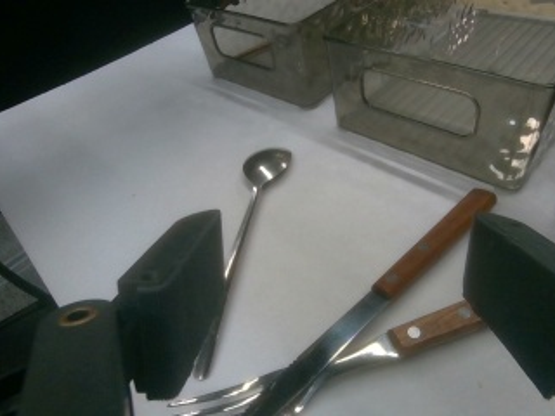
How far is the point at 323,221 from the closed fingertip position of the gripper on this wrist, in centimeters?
13.6

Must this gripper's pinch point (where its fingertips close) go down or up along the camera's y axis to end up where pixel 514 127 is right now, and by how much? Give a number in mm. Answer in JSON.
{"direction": "up", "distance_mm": 51}

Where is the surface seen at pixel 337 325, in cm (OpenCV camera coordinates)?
(3.0, 5.9, 18.8)

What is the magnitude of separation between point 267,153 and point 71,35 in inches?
28.17

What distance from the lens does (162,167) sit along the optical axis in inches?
12.76

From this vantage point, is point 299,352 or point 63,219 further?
point 63,219

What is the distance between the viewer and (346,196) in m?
0.26

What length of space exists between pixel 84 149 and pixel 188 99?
0.359 ft

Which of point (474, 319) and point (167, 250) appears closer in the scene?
point (167, 250)

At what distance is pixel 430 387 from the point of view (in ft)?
0.54

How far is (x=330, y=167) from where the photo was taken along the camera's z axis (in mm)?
281

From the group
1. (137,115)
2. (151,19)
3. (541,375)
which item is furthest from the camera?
(151,19)

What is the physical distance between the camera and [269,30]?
30.3 centimetres

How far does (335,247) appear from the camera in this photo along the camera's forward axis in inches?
9.06

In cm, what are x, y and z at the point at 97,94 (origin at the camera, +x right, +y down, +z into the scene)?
(-20.2, -12.9, 44.4)

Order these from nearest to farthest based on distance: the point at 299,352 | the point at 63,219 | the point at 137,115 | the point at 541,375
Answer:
the point at 541,375 → the point at 299,352 → the point at 63,219 → the point at 137,115

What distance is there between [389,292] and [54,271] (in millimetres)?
221

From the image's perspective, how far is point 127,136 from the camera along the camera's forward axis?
0.37 metres

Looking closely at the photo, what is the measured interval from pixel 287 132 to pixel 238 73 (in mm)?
104

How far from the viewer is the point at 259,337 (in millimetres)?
201

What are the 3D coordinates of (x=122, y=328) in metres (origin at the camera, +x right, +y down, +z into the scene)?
(-0.027, 0.021, 0.068)

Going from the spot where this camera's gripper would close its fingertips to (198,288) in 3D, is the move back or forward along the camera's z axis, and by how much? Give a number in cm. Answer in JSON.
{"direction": "back", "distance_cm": 2.9}

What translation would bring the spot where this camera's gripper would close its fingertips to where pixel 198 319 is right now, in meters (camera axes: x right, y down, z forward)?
(-0.035, 0.017, -0.029)

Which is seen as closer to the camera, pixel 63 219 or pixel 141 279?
pixel 141 279

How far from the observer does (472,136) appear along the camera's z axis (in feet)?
0.72

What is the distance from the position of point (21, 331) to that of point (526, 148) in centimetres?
40.3

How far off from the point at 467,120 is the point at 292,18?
0.937ft
